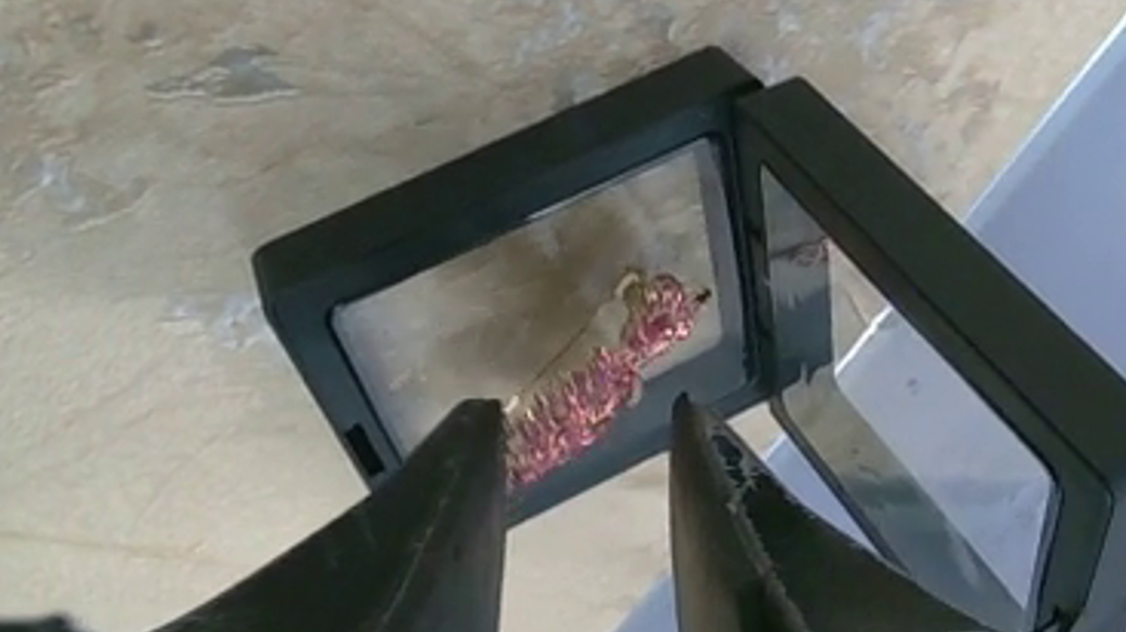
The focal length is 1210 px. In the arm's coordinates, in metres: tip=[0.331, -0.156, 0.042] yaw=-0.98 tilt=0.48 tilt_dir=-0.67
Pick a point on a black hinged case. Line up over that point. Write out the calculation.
Black hinged case: pixel (498, 179)
Where the gripper would land: (488, 272)
Offset right in the picture ≈ 0.000 m
Offset up in the picture ≈ 0.020 m
Picture right, in the arm's axes = (cos(yaw), sin(yaw)) = (cos(-0.98), sin(-0.98)) = (0.557, -0.830)
Picture up, in the arm's axes = (-sin(yaw), cos(yaw)) = (0.830, 0.557)
Move = offset right × picture right + offset up × picture up = 0.000 × (0.557, -0.830) + 0.020 × (0.830, 0.557) = (0.017, 0.011) m
Target = tip + move = (0.331, -0.156) + (0.017, 0.011) = (0.348, -0.145) m
Distance to move = √(0.017² + 0.011²) = 0.02025 m
Lined up before the move (within 0.02 m)? 0.02025 ≥ 0.02, so no
